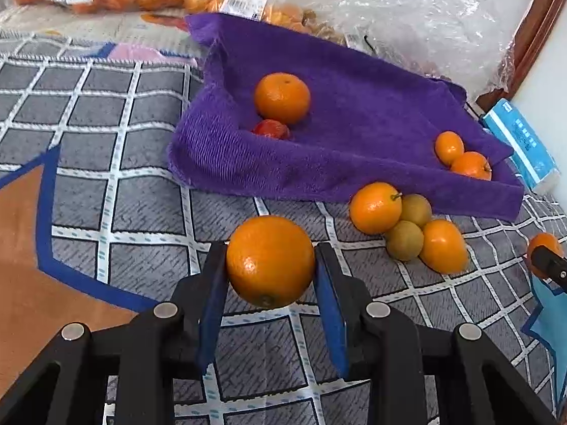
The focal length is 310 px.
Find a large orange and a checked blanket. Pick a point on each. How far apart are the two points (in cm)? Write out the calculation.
Large orange: at (282, 97), depth ≈ 21.3 cm
Checked blanket: at (22, 103), depth ≈ 16.2 cm
Difference in the image plane ≈ 18.0 cm
Depth difference = 21.3 - 16.2 = 5.1 cm
Distance = √(difference in the image plane² + depth difference²) = √(18.0² + 5.1²) = 18.7 cm
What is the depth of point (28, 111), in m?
0.16
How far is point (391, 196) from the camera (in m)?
0.17
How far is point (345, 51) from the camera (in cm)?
33.9
